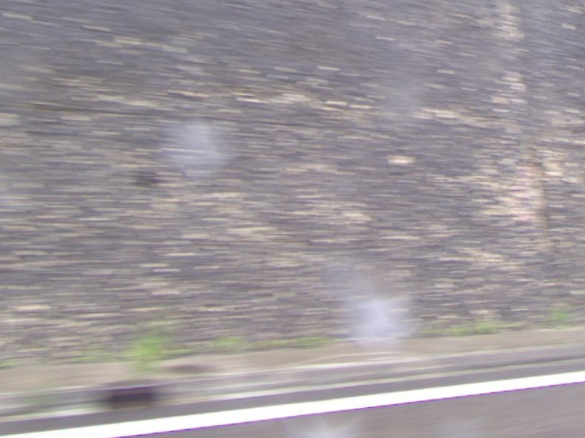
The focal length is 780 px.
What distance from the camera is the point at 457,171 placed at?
8.60 m

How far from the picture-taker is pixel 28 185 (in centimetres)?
680

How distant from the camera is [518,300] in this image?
8.48 m

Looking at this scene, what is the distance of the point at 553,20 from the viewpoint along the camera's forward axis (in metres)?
9.77

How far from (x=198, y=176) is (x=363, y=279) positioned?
6.19 ft

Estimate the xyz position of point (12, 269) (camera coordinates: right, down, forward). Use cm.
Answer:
(-226, 39, 664)

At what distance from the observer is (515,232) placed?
8669 millimetres

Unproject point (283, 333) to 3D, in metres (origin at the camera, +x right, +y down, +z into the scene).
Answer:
(-0.07, 1.02, 7.33)

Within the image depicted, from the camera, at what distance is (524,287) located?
850 centimetres

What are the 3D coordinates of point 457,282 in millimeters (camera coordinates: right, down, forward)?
(1776, 655, 8223)

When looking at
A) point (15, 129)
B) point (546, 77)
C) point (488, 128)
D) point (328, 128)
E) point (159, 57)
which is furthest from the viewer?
point (546, 77)

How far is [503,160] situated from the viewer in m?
8.83

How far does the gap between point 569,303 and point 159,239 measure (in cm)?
469

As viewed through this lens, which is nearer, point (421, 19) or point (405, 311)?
point (405, 311)

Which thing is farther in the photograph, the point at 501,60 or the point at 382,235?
the point at 501,60

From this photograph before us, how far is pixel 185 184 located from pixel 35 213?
4.32 ft

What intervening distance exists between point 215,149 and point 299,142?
2.93ft

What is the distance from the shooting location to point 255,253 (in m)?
7.41

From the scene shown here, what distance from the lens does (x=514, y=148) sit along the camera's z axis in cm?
898

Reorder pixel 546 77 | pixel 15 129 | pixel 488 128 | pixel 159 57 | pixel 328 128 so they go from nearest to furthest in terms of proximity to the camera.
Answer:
pixel 15 129 < pixel 159 57 < pixel 328 128 < pixel 488 128 < pixel 546 77

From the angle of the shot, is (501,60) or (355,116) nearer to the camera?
(355,116)

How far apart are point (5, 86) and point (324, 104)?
3005 millimetres

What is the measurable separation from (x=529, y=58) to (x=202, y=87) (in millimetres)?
4299
